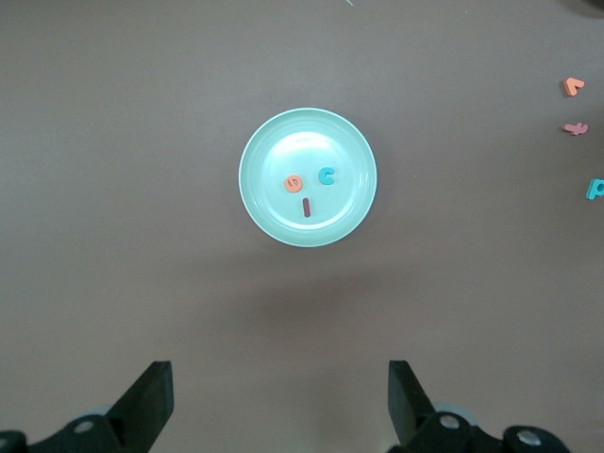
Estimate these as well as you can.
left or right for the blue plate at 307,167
Right.

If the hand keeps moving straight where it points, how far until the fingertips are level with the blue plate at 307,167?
0.386 meters.

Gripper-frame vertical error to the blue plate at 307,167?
Up: 0.121 meters.

